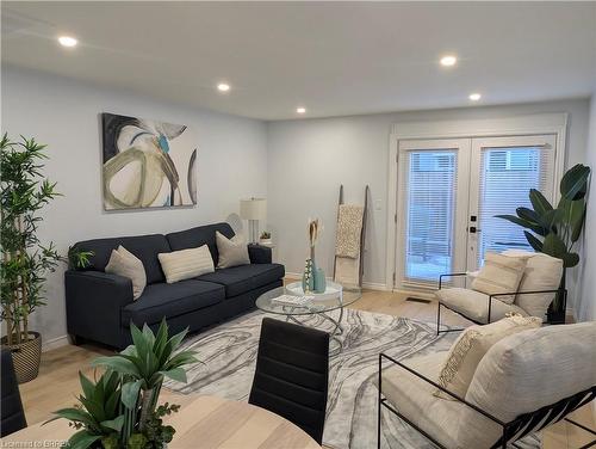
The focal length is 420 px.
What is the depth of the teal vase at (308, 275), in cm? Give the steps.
Endpoints: (308, 258), (308, 292)
True size ≈ 31.3 cm
Apparent size = 292 − 258 = 34 px
Distance = focal length × true size ÷ apparent size = 420 × 31.3 ÷ 34 = 386.6 cm
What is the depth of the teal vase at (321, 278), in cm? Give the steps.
Endpoints: (320, 267), (320, 293)
True size ≈ 23.8 cm
Apparent size = 293 − 267 = 26 px
Distance = focal length × true size ÷ apparent size = 420 × 23.8 ÷ 26 = 384.5 cm
